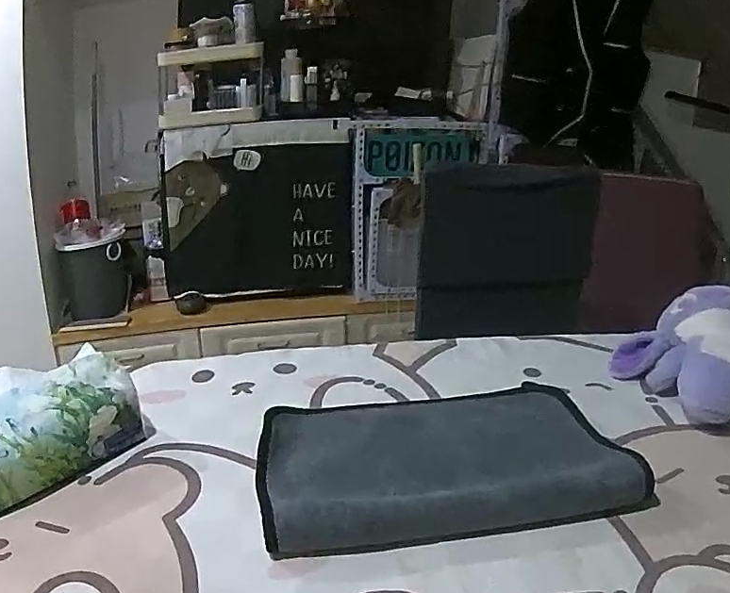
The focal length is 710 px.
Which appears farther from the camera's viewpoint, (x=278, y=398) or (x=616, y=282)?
(x=616, y=282)

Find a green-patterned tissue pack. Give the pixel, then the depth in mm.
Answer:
[41,437], 528 mm

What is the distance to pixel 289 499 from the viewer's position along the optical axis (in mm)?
480

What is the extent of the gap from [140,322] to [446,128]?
3.807 feet

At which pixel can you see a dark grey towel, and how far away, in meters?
(441,475), 0.532 meters

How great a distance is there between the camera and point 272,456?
0.57 meters

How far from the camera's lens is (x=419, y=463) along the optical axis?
0.55 metres

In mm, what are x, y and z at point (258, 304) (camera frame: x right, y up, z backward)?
(-356, -16, -2367)

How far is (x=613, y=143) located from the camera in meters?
2.20

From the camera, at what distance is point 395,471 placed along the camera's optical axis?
1.782ft

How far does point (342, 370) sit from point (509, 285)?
0.81 metres

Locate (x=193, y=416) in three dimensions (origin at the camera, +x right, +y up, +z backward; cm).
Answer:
(-16.5, -10.8, -65.8)

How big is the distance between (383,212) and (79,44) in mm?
1309

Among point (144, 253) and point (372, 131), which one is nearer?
point (372, 131)

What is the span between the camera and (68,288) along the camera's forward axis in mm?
2274

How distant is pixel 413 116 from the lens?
2280mm

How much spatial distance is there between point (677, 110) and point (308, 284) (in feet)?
4.54

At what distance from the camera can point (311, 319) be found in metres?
2.32
